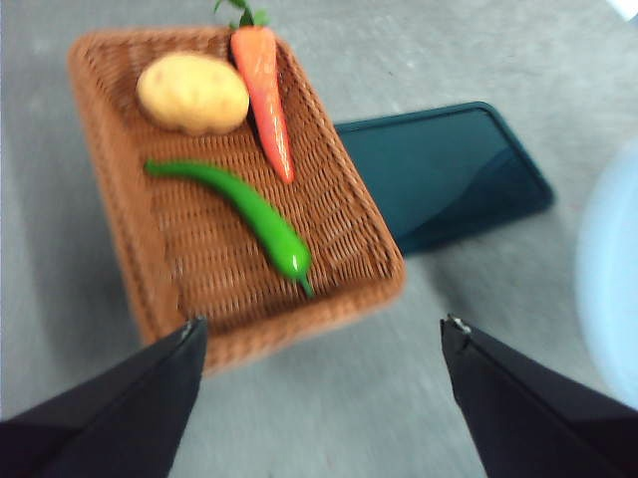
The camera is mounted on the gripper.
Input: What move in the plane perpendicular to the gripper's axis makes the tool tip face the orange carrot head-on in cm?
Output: left 5.4 cm, then up 6.0 cm
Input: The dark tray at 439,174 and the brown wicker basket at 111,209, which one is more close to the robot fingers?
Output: the brown wicker basket
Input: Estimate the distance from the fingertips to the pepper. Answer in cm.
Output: 24.7 cm
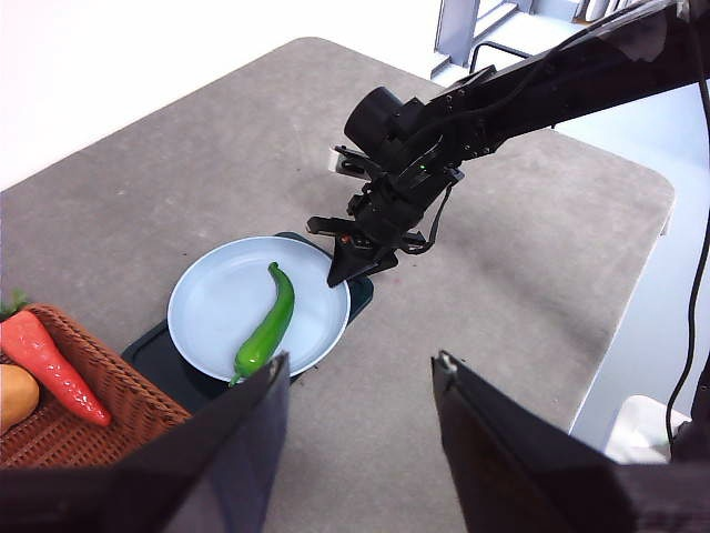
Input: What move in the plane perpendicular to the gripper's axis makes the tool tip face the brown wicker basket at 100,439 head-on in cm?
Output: left 24.8 cm, then down 24.7 cm
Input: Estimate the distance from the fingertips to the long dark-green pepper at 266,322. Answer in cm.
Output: 44.6 cm
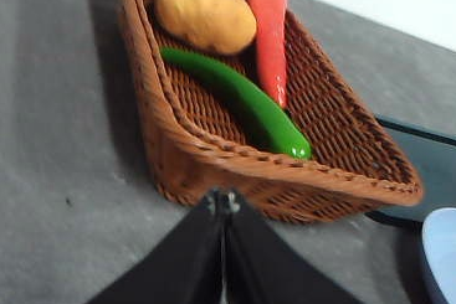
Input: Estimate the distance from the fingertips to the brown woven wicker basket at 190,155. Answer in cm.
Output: 15.9 cm
